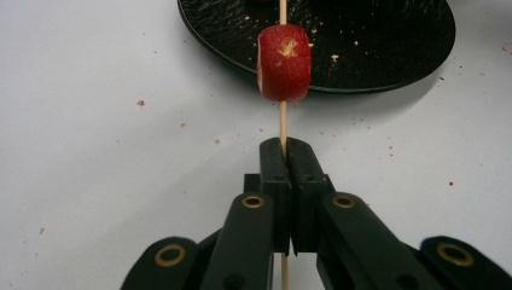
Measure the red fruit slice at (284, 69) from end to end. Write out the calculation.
True span ≈ 2.4 cm
Edge pixels: (284, 25), (284, 99)
Span in the image = 99 - 25 = 74 px
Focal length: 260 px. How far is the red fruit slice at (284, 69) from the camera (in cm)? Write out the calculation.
Depth = focal length * true span / span in the image = 260 * 2.4 / 74 = 8.4 cm
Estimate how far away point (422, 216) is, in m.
0.136
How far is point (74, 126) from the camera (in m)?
0.153
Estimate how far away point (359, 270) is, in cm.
5.0
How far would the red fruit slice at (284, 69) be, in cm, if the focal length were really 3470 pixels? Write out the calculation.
Depth = focal length * true span / span in the image = 3470 * 2.4 / 74 = 112.5 cm
